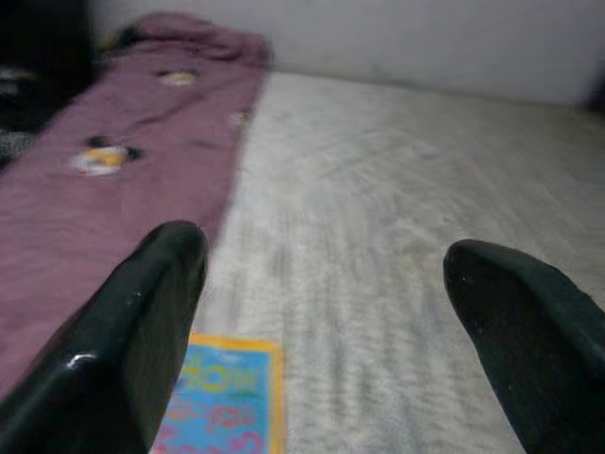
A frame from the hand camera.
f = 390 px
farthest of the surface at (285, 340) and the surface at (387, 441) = surface at (285, 340)
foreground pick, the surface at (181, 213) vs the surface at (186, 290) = surface at (186, 290)
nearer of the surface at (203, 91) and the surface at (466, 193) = surface at (466, 193)
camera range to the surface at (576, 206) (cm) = 90
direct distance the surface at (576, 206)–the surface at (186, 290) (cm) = 105
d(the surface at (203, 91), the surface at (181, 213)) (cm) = 54
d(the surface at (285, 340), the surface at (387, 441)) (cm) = 17
